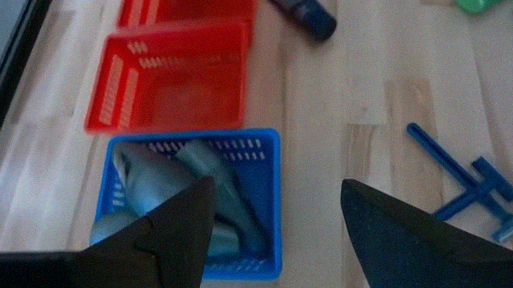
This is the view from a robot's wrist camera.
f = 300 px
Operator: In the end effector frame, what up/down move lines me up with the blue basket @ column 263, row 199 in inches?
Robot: down by 4.0 in
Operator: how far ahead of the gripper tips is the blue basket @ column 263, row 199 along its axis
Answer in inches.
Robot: 6.3 in
